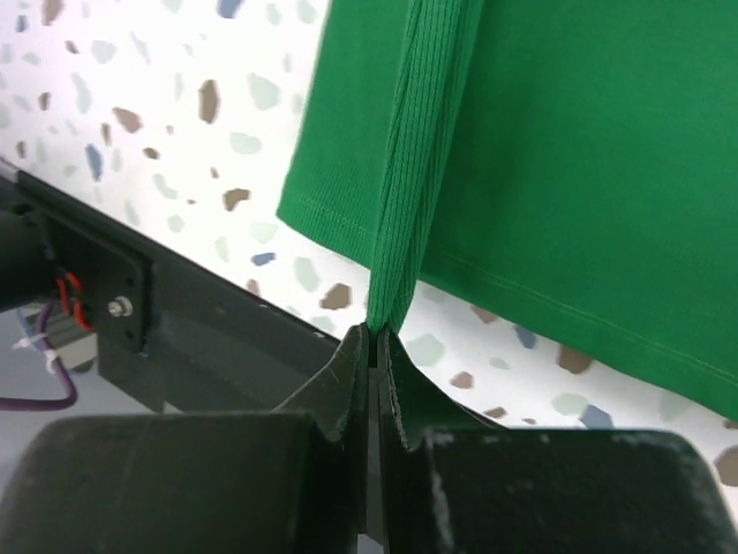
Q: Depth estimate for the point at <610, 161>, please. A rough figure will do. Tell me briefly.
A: The estimated depth of the point at <610, 161> from the camera is 6in.
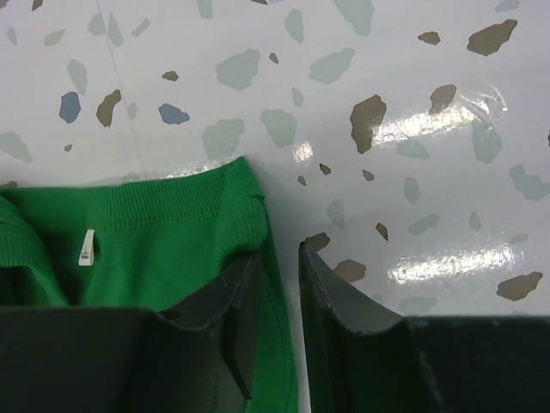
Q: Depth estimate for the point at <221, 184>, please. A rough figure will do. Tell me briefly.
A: The estimated depth of the point at <221, 184> from the camera is 6in.
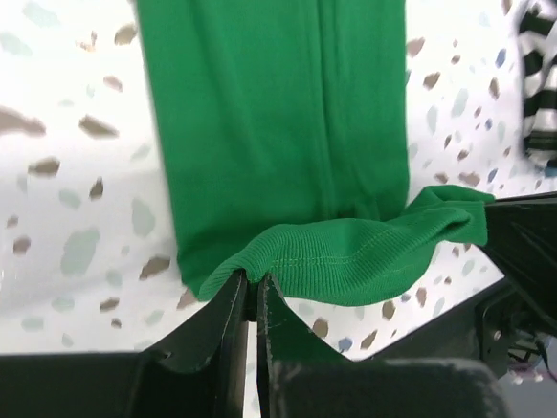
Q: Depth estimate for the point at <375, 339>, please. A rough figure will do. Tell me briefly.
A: The estimated depth of the point at <375, 339> from the camera is 12in.
